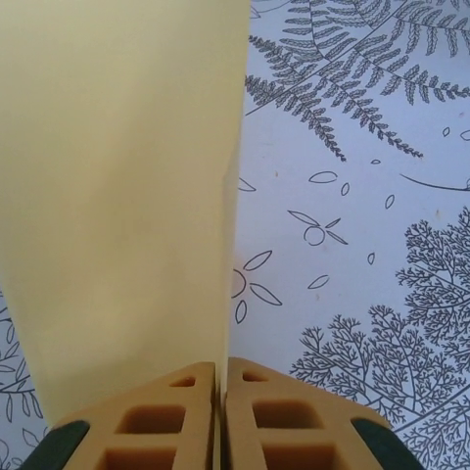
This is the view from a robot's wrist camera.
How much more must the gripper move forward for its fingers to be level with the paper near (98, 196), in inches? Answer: Approx. 1.5 inches.
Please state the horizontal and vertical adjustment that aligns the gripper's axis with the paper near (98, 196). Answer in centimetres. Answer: Left by 3.6 centimetres / up by 3.3 centimetres.
